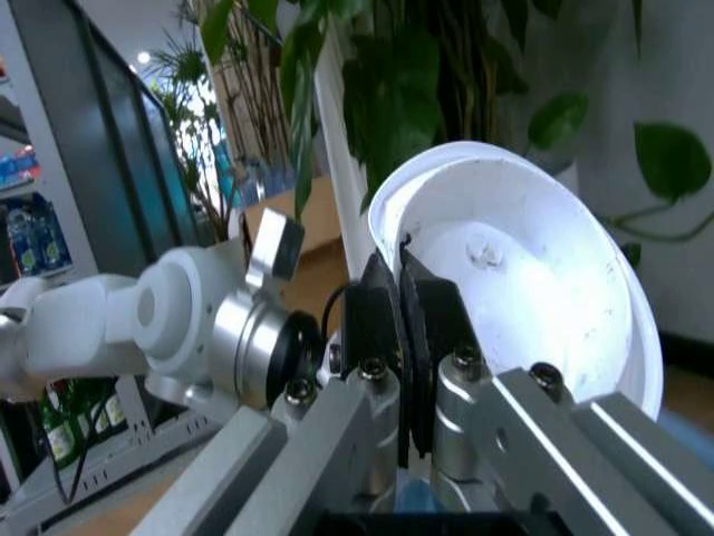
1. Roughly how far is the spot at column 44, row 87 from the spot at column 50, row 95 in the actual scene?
About 0.028 m.
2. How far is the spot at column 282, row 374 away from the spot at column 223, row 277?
Just about 0.096 m.
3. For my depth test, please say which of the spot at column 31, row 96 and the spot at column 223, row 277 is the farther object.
The spot at column 31, row 96 sits farther back.
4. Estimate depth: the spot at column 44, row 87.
Maybe 1.160 m.
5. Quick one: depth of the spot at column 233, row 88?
I'd say 1.900 m.
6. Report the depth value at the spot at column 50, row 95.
Estimated at 1.187 m.
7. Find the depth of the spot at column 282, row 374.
Approximately 0.318 m.
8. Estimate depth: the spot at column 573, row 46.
About 0.850 m from the camera.
